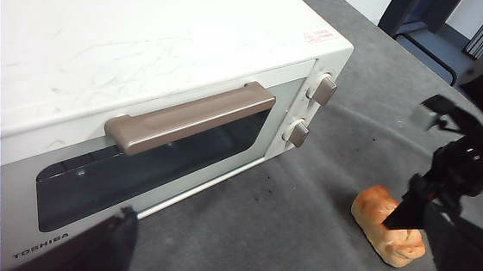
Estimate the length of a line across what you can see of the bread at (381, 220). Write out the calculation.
Actual size ~ 10.3 cm
Opposite edges: (360, 192), (411, 260)
Apparent size = sqrt((411 - 360)**2 + (260 - 192)**2) = 85 px
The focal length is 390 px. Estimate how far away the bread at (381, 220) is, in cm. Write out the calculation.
Distance = focal length * actual size / apparent size = 390 * 10.3 / 85 = 47.3 cm
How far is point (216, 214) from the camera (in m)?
0.461
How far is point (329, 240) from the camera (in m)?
0.498
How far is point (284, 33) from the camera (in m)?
0.393
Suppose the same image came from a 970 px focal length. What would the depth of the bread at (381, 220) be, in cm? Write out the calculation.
Distance = focal length * actual size / apparent size = 970 * 10.3 / 85 = 117.5 cm
